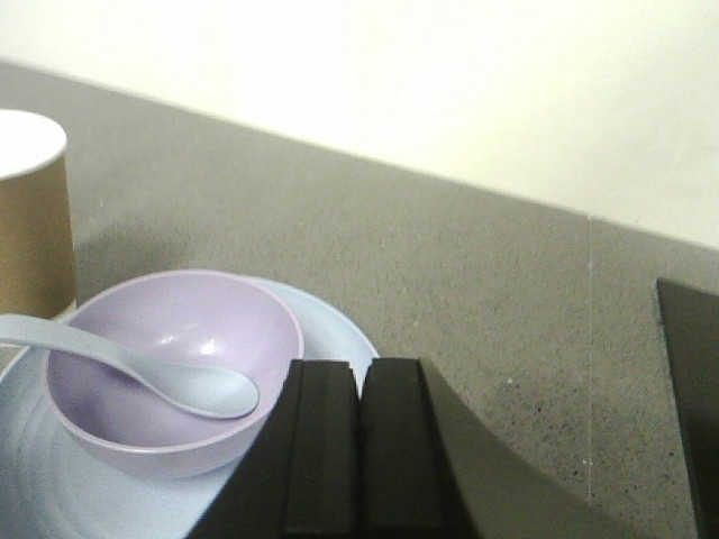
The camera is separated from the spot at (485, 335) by 432 millimetres.
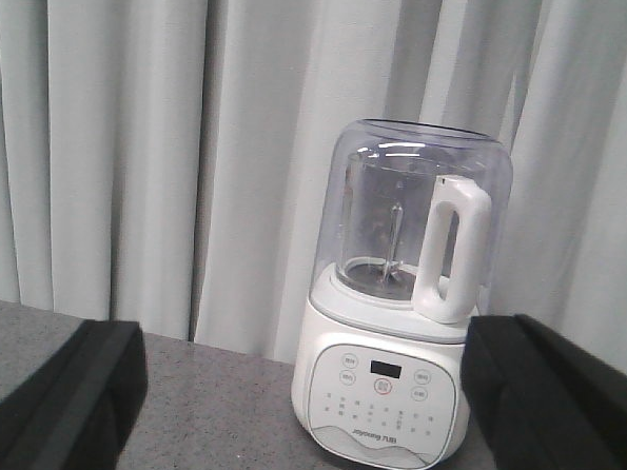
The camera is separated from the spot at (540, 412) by 80 millimetres.
